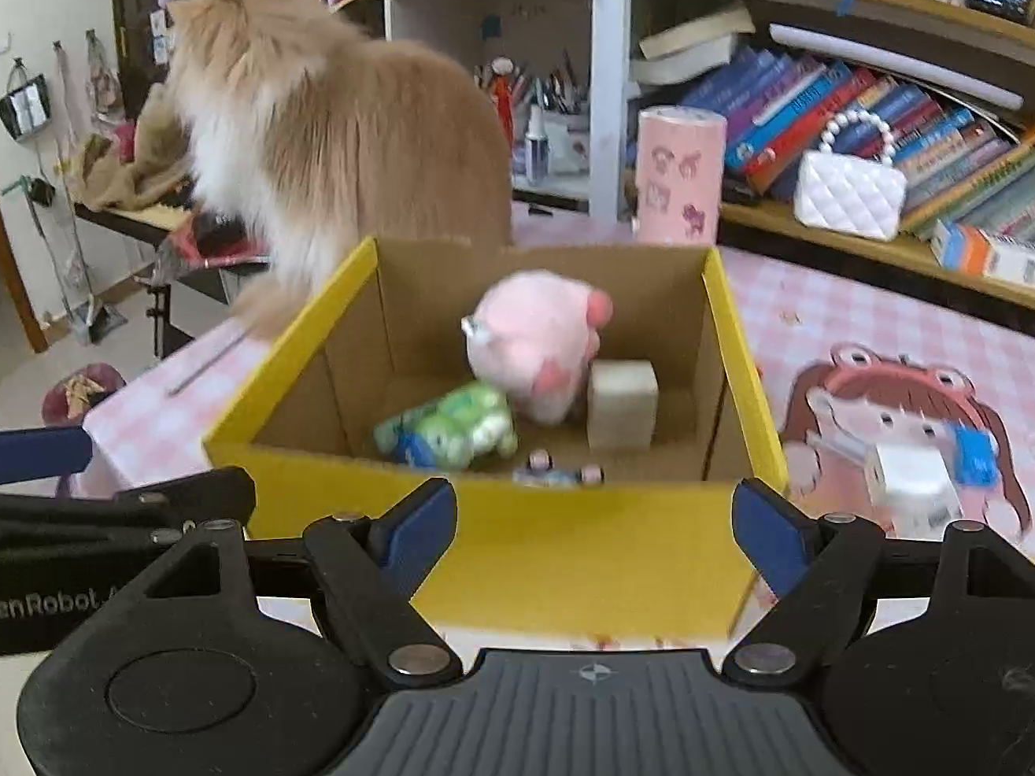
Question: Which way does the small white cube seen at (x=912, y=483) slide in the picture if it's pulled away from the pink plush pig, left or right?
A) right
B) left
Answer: A) right

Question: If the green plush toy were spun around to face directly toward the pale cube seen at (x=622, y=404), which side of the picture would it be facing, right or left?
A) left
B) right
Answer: B) right

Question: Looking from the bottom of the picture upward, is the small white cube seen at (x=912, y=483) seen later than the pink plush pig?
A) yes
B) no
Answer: B) no

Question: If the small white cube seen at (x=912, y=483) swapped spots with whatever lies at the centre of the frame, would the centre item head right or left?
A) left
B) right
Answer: B) right

